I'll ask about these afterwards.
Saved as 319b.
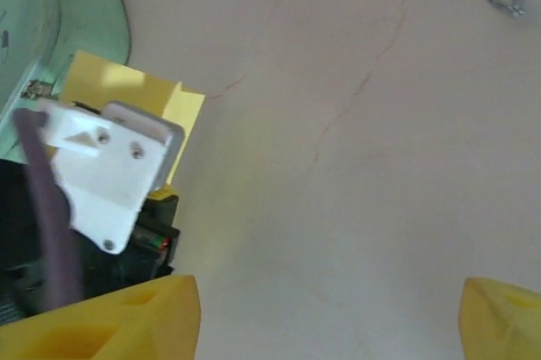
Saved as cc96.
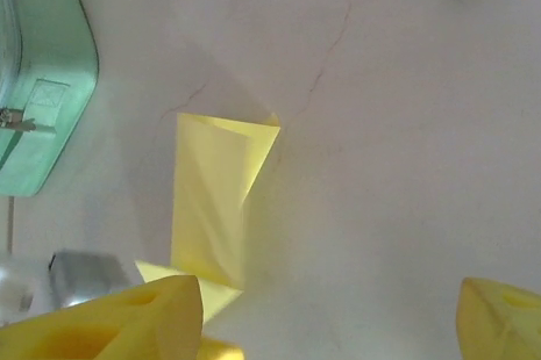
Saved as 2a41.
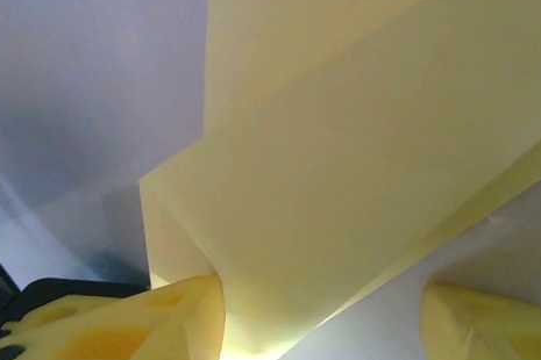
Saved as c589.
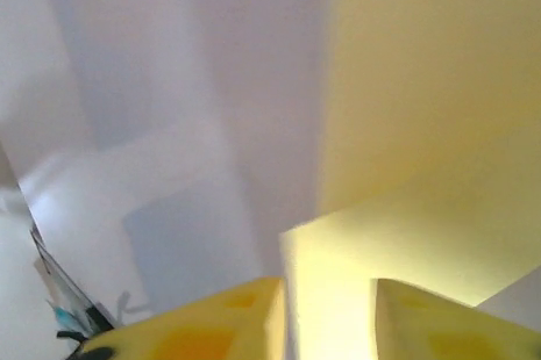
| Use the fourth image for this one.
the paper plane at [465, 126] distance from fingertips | 1.8 inches |
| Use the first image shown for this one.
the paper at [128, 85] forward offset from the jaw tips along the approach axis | 6.9 inches |
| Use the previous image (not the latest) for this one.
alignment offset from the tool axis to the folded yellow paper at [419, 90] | right: 0.5 inches, then up: 1.8 inches |
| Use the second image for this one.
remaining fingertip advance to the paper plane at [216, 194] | 8.4 inches |
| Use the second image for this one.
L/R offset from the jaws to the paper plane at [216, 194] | left: 3.3 inches |
